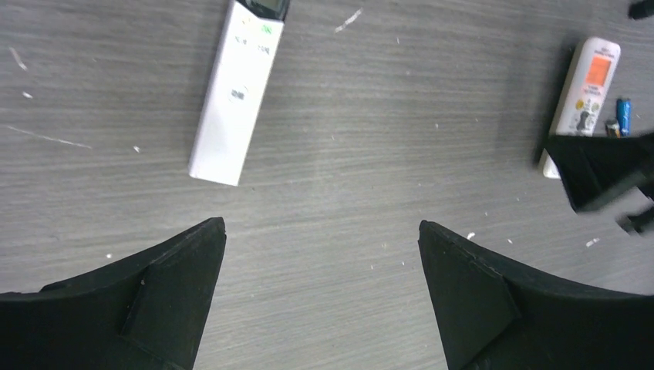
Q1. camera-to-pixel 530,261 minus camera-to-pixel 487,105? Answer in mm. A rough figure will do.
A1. 104 mm

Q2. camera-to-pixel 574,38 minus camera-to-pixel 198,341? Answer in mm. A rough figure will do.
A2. 193 mm

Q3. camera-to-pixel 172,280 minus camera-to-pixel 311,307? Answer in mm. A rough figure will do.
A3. -191 mm

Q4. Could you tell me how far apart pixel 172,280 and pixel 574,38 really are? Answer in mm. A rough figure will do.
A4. 393 mm

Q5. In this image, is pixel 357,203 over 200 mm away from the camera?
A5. yes

